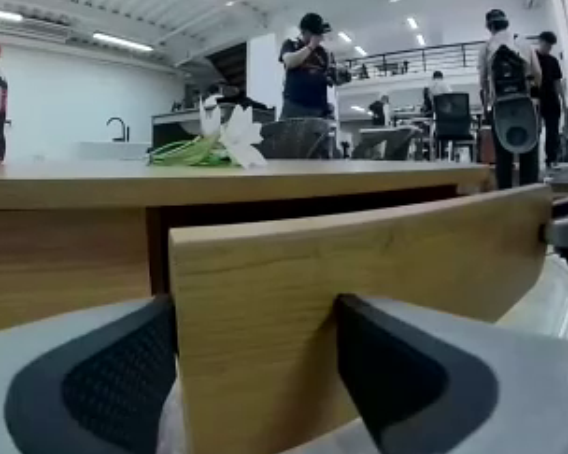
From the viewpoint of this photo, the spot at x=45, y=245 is 12.9 cm away.
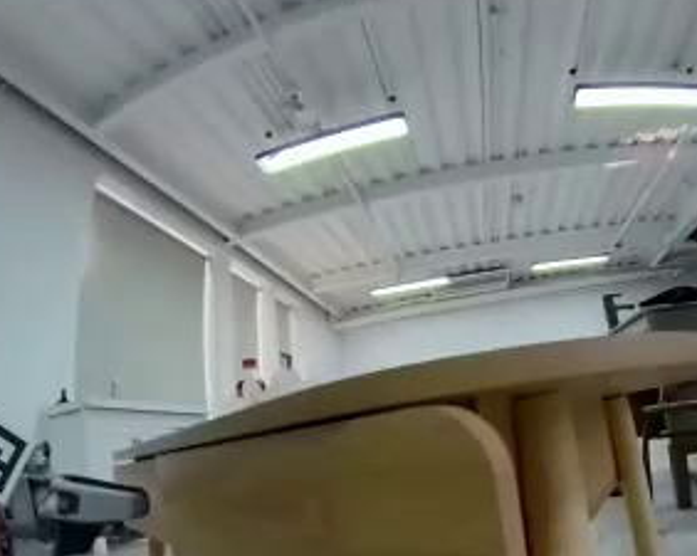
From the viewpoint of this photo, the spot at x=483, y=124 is 322.1 cm away.
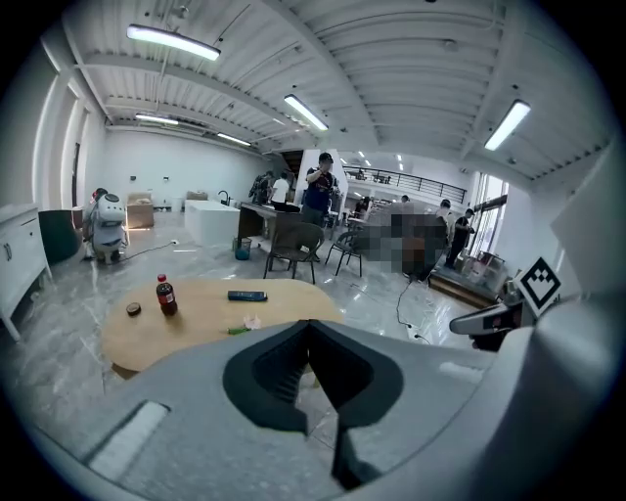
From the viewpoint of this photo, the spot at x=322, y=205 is 213.2 cm away.
